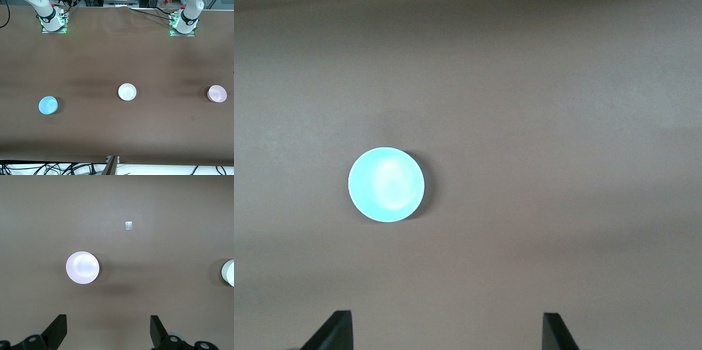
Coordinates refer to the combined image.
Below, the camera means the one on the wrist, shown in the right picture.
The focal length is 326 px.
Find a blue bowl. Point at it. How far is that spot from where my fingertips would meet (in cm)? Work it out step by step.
Where the fingertips would meet: at (450, 320), depth ≈ 16.4 cm
Blue bowl: at (387, 183), depth ≈ 55.2 cm
Ahead = object depth - fingertip depth = 55.2 - 16.4 = 38.8 cm
Right of the fingertips ≈ -13.3 cm
Down from the fingertips ≈ -9.1 cm
Total distance = sqrt(ahead^2 + right^2 + down^2) = sqrt(38.8^2 + (-13.3)^2 + (-9.1)^2) = 42.0 cm
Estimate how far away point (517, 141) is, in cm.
55.0
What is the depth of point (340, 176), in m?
0.555
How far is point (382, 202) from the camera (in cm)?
55.4
